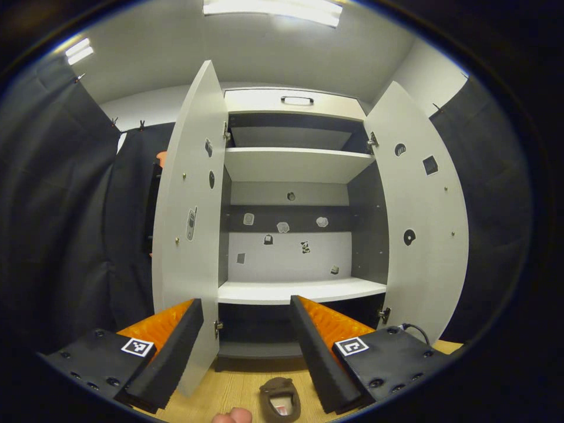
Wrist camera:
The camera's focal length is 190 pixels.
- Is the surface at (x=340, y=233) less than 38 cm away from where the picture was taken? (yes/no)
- no
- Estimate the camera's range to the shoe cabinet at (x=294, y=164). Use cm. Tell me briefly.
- 66.7 cm, roughly.
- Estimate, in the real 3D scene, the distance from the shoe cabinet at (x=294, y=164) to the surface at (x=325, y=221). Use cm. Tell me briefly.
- Estimated: 32.8 cm.
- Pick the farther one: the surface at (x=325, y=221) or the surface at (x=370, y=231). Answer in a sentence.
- The farther one is the surface at (x=325, y=221).
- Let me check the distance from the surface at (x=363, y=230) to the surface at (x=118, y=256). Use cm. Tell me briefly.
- Approximately 129.5 cm.
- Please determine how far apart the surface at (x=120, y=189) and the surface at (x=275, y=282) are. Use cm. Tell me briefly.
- Just about 110.1 cm.
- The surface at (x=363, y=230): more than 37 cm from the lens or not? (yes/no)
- yes
